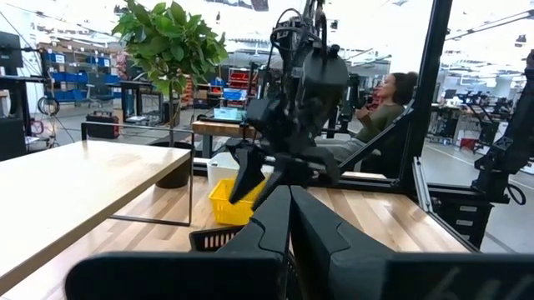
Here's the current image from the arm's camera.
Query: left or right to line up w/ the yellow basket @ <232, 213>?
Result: In this image, the yellow basket @ <232, 213> sits on the gripper's left.
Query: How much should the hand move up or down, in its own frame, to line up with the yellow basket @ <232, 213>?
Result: The up/down move of the end effector in its own frame that lines it up with the yellow basket @ <232, 213> is 22.9 centimetres down.
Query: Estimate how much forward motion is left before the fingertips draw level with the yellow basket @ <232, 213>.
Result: Along where the gripper points, the separation between its tips and the yellow basket @ <232, 213> is 34.6 centimetres.
